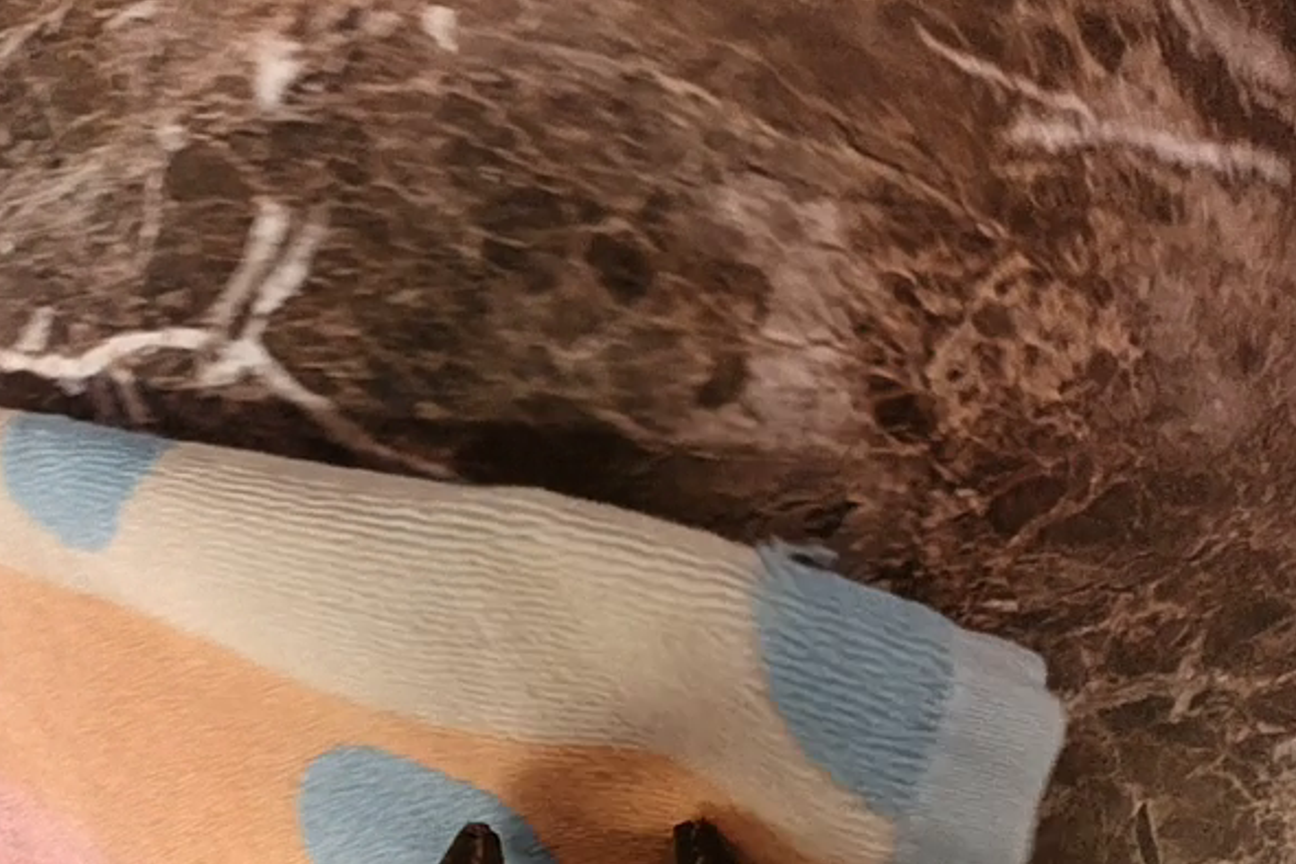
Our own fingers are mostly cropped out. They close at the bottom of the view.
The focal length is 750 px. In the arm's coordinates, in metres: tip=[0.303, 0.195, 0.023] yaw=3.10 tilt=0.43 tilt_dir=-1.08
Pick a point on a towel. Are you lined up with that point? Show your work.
Towel: at (220, 687)
Going straight down, the gripper lands at: (591, 843)
Gap right in the image ≈ -0.063 m
Gap up in the image ≈ 0.015 m
Image right, in the arm's axes = (cos(yaw), sin(yaw)) = (cos(3.10), sin(3.10)) = (-0.999, 0.042)
Image up, in the arm's axes = (-sin(yaw), cos(yaw)) = (-0.042, -0.999)
Move = gap right · image right + gap up · image up = -0.063 · (-0.999, 0.042) + 0.015 · (-0.042, -0.999) = (0.062, -0.018) m
Target = tip + move = (0.303, 0.195) + (0.062, -0.018) = (0.365, 0.177) m
Distance to move = √(0.062² + (-0.018)²) = 0.065 m
Lined up (within 0.02 m)? 0.065 ≥ 0.02, so no
